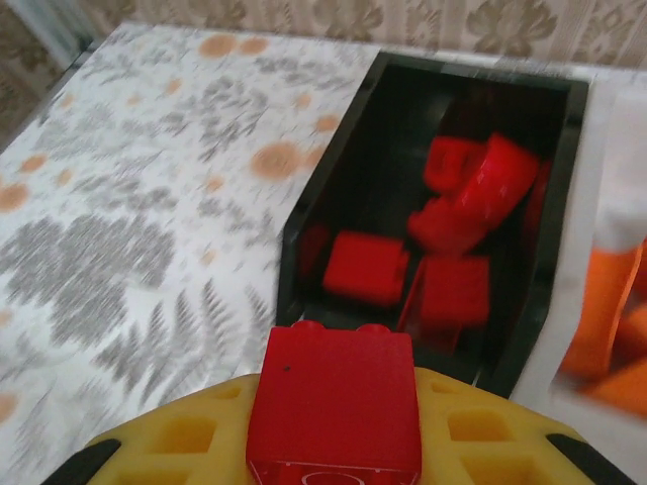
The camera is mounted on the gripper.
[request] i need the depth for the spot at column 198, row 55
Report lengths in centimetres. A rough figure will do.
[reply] I'd say 41 centimetres.
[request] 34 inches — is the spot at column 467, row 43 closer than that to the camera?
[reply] yes
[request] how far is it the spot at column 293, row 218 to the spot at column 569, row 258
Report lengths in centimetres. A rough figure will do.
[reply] They're about 12 centimetres apart.
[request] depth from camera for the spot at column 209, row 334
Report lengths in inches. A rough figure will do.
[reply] Around 10 inches.
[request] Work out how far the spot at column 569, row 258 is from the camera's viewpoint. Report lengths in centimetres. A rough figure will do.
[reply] It's 16 centimetres away.
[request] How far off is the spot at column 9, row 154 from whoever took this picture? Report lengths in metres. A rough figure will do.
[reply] That's 0.38 metres.
